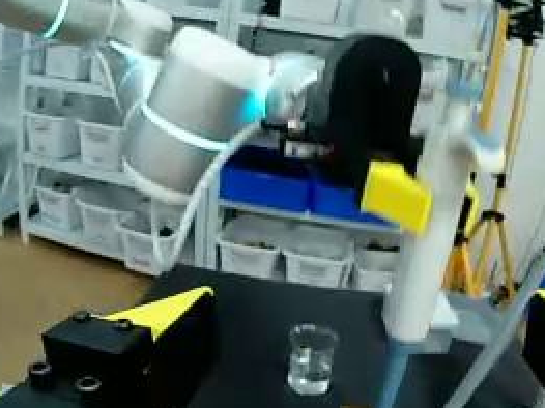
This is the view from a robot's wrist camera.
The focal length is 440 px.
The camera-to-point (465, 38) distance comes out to 1.69 m.
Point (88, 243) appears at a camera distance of 2.28 m.
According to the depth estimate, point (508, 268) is 2.09 m from the camera.
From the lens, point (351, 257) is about 2.11 m away.
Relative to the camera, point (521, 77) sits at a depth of 1.80 m.
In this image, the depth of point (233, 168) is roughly 1.97 m.
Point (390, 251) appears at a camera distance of 2.29 m.
